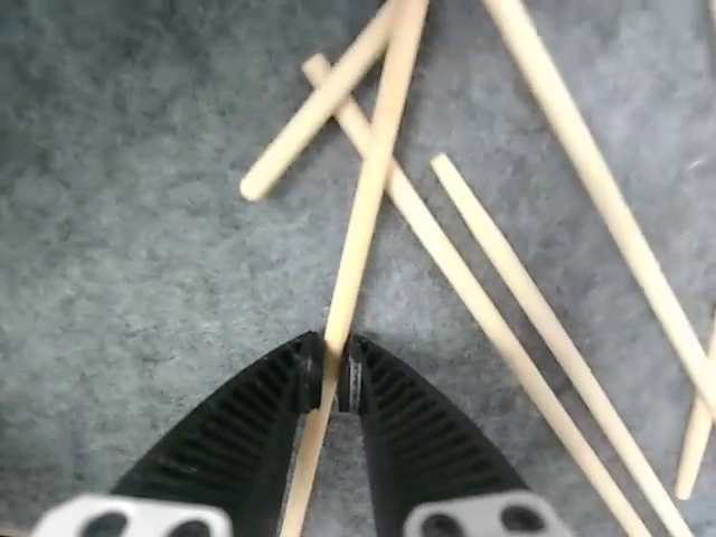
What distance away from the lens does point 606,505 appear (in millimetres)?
146

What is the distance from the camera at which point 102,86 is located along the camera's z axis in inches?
4.08

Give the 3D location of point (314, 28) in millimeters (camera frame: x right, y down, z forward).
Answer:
(-11, -49, 104)

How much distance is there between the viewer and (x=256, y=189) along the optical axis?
0.110 meters

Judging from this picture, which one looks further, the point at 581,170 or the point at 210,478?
the point at 581,170

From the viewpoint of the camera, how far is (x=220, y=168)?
4.34 inches

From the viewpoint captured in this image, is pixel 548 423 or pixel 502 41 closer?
pixel 502 41

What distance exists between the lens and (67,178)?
108 millimetres

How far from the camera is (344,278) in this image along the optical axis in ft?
0.385

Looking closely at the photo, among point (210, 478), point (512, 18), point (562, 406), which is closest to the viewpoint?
point (210, 478)

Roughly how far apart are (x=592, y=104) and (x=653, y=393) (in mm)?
79

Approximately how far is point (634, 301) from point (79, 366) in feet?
0.450

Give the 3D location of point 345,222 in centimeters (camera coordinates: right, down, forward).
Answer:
(-0.5, -1.1, 11.6)

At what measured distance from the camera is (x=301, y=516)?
136mm

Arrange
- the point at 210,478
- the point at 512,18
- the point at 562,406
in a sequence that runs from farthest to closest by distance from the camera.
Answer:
the point at 562,406
the point at 512,18
the point at 210,478

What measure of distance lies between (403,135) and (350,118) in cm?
1.2

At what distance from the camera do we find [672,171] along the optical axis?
0.391 ft

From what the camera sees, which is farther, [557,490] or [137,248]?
[557,490]

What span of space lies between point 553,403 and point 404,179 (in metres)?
0.072

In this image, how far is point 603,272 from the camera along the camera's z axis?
0.411ft

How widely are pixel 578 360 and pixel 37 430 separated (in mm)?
137

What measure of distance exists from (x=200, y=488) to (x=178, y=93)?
7.6 cm

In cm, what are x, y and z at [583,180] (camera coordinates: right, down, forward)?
(5.0, -2.1, 11.8)
